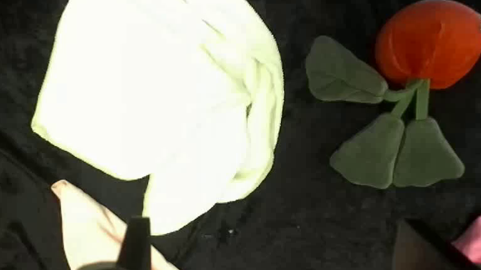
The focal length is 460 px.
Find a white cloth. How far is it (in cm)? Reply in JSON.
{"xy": [159, 104], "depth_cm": 46.3}
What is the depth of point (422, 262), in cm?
14.1
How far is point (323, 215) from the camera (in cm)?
49.1
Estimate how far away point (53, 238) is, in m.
0.544
